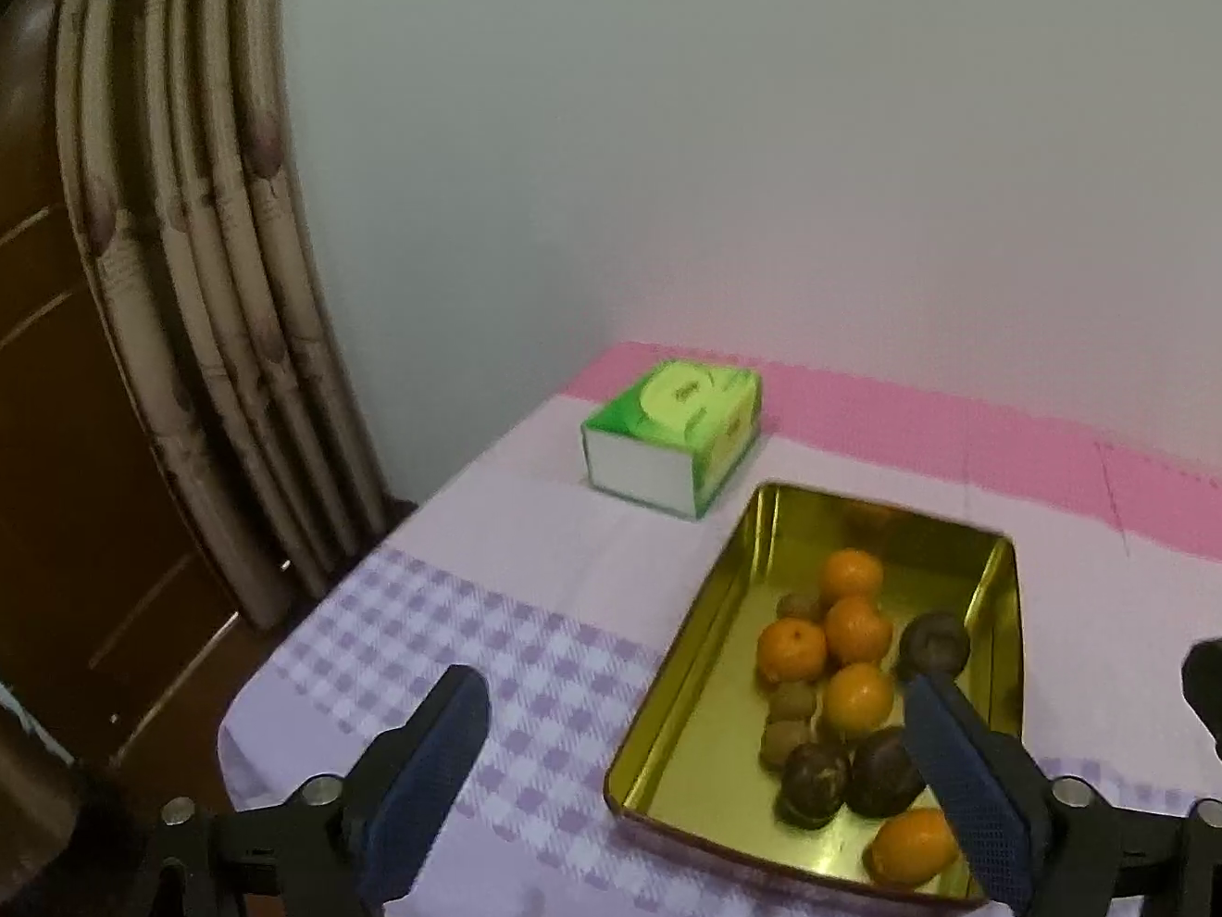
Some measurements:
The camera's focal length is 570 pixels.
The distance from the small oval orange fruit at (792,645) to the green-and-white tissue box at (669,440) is 0.171 metres.
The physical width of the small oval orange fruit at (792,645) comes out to 0.038 metres.
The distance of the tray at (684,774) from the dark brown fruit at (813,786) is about 0.068 metres.
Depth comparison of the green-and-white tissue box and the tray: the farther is the green-and-white tissue box.
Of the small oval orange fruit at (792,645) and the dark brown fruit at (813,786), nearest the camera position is the dark brown fruit.
